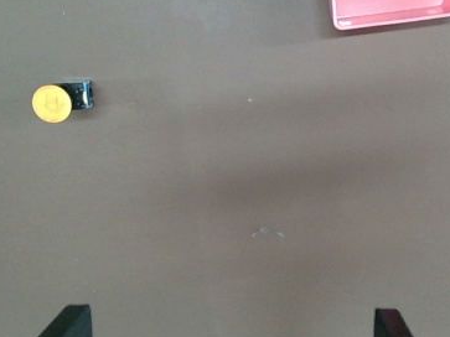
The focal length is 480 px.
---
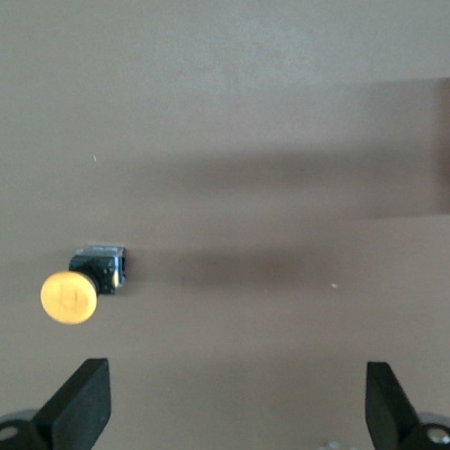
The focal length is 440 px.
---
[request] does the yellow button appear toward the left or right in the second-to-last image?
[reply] Left.
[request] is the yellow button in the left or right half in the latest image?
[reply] Left.
